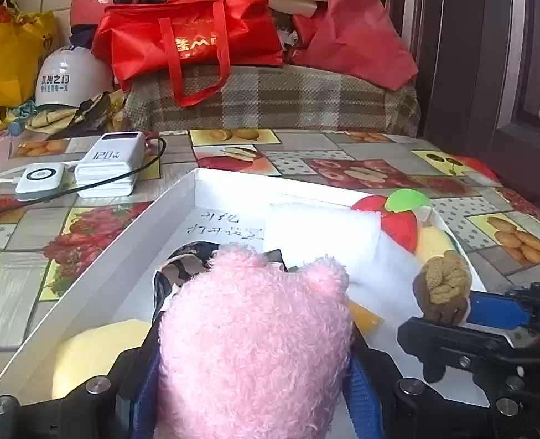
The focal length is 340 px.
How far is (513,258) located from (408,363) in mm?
257

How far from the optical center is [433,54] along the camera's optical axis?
2.613 ft

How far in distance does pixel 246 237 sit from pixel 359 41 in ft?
2.15

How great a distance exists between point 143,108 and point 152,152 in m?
0.26

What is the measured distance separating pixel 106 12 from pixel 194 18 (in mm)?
200

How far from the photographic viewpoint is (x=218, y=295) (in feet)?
0.31

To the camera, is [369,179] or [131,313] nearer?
[131,313]

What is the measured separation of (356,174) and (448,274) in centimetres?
36.3

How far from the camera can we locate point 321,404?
84 millimetres

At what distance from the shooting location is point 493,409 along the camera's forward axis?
6.4cm

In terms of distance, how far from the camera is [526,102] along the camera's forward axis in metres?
0.69

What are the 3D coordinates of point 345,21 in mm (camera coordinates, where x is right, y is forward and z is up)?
(186, 711, 477)

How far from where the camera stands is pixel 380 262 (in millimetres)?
243

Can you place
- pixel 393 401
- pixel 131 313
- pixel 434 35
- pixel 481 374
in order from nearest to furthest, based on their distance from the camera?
pixel 393 401, pixel 481 374, pixel 131 313, pixel 434 35

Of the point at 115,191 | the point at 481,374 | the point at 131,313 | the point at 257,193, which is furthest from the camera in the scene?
the point at 115,191

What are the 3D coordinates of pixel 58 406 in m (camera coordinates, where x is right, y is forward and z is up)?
(-0.056, 0.067, -0.049)

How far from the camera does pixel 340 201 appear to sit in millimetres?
313

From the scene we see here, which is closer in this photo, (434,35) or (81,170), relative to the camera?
(81,170)

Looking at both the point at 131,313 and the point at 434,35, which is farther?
the point at 434,35

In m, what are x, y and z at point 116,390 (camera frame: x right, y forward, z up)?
(-0.039, 0.072, -0.043)

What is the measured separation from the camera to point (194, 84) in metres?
0.68

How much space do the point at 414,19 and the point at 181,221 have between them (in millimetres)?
932

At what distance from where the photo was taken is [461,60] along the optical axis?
803mm
